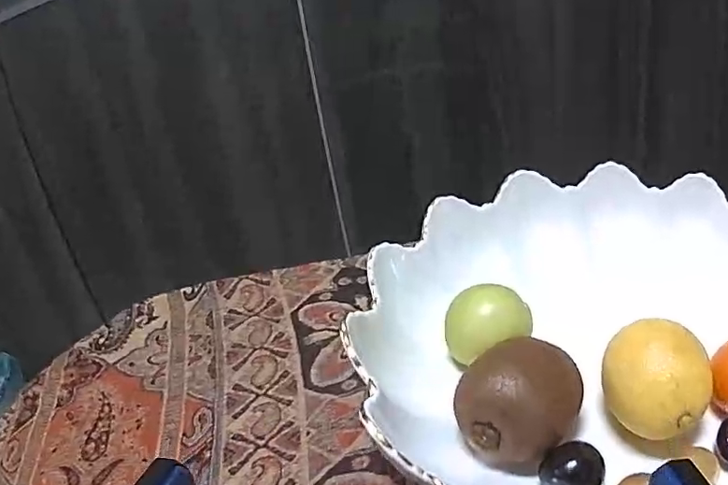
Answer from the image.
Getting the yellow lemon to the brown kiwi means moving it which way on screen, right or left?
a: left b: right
a: left
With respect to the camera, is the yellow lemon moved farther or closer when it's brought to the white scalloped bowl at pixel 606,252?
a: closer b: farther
b: farther
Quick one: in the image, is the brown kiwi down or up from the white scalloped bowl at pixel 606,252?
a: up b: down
b: down
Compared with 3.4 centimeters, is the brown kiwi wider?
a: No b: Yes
b: Yes
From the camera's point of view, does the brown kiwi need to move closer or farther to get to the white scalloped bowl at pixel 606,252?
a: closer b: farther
b: farther
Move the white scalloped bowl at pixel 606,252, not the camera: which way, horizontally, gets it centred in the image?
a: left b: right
a: left
